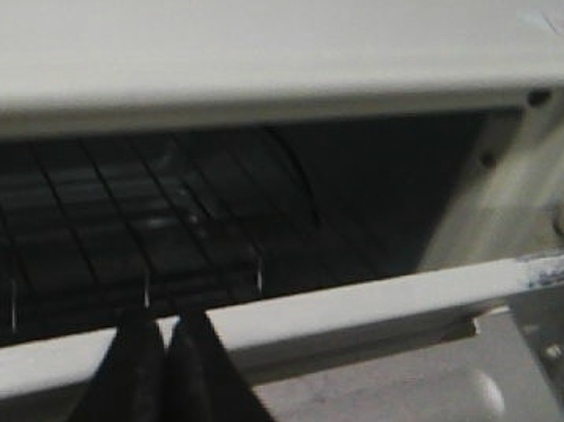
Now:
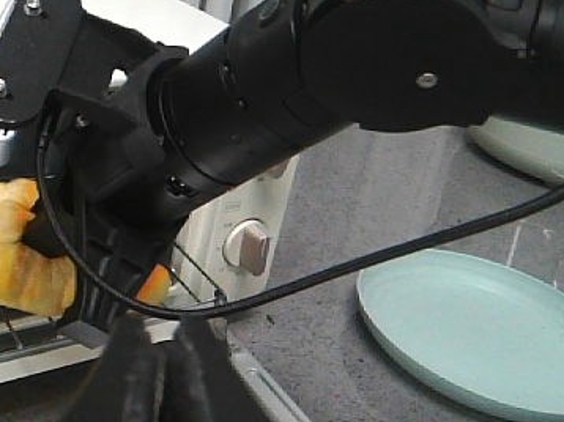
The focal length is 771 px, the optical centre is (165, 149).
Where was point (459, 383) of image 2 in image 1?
out of view
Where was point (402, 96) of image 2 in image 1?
moved
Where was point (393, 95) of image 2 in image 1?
moved
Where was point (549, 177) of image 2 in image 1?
out of view
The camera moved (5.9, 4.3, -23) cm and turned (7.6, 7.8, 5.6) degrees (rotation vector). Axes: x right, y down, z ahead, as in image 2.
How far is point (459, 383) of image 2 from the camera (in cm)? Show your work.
Match in image 1: out of view, so can't triangulate
Depth by eye ≈ 50.6 cm
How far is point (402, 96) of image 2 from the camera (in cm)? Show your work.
Match in image 1: it moved, so can't triangulate
Depth by eye ≈ 24.2 cm
